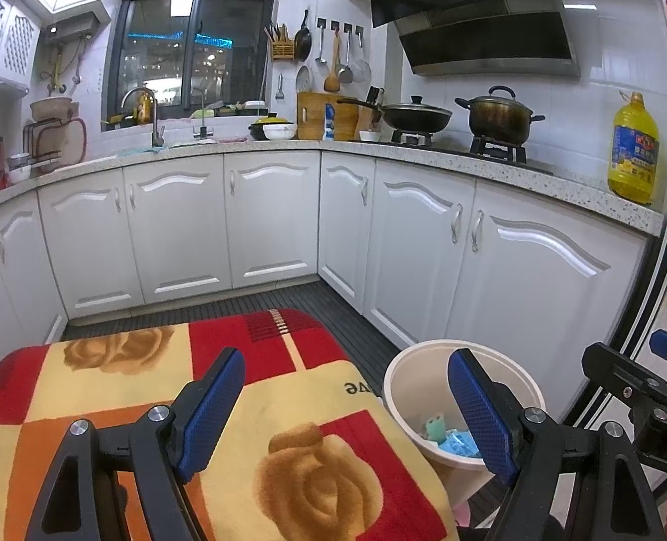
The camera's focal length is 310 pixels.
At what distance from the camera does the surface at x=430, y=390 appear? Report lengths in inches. 20.8 inches
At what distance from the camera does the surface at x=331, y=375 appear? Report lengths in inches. 13.4 inches
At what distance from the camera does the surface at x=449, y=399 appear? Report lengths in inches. 21.2 inches
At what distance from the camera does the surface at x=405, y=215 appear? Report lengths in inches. 37.5 inches
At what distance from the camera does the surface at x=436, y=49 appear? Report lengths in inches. 43.8 inches
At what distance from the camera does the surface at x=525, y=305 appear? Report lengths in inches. 23.8 inches
